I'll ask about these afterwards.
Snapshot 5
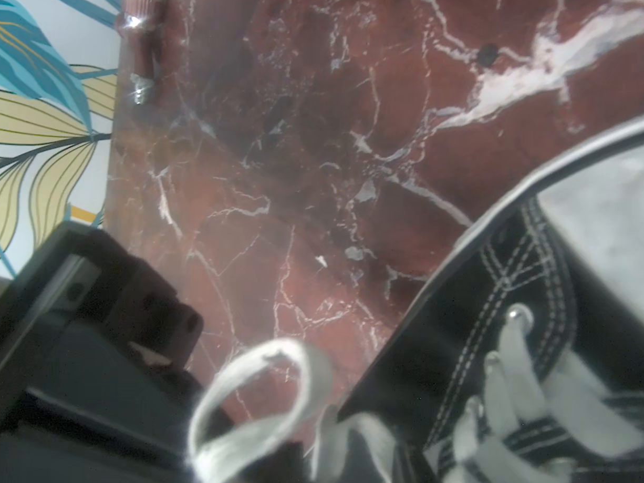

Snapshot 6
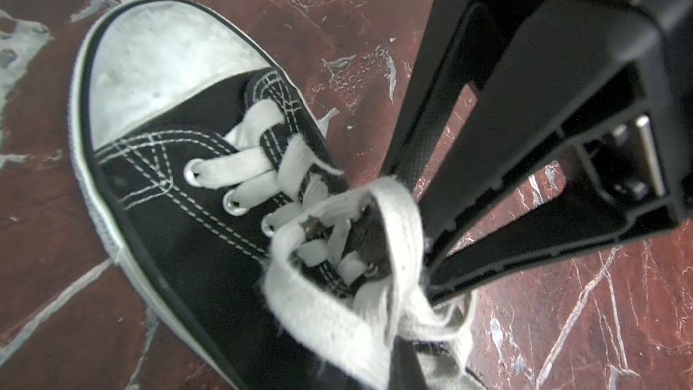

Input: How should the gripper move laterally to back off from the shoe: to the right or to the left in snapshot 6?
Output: right
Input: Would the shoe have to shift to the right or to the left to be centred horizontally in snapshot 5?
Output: left
